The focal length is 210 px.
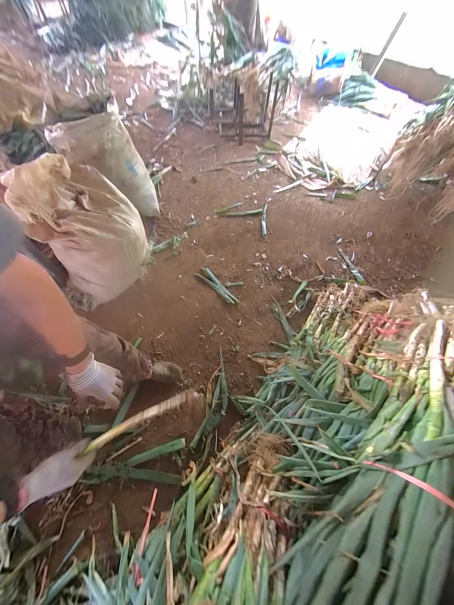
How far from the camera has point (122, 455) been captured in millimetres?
978

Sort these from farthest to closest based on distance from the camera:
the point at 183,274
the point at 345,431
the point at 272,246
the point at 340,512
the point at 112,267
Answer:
the point at 272,246 → the point at 183,274 → the point at 112,267 → the point at 345,431 → the point at 340,512

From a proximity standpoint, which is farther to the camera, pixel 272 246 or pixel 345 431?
pixel 272 246

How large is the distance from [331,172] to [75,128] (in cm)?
208.0

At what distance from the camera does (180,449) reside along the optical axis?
3.263 feet

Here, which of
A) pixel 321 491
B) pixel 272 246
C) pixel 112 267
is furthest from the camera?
pixel 272 246

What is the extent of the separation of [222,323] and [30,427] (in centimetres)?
92.6

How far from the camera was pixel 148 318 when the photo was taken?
1308 millimetres

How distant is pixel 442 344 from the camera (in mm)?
700

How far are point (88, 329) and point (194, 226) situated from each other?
4.120 ft

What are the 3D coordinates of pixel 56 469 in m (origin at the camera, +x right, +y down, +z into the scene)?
(-0.366, 0.357, 0.453)

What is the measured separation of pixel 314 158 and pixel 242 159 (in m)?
0.767

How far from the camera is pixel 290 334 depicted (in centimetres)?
130.9

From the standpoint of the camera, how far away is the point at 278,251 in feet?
5.291

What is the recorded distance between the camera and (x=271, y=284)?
58.53 inches

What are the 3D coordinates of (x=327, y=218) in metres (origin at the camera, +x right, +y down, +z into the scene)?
(0.868, -0.723, 1.819)

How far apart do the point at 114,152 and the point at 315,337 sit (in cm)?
160.1

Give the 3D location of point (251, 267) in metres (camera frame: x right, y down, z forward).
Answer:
(0.178, -0.250, 1.526)

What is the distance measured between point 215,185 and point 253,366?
1587 mm

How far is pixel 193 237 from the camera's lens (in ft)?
5.313

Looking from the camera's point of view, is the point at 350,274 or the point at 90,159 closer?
the point at 90,159

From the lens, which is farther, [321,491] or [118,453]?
[118,453]

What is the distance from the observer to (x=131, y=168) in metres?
1.388
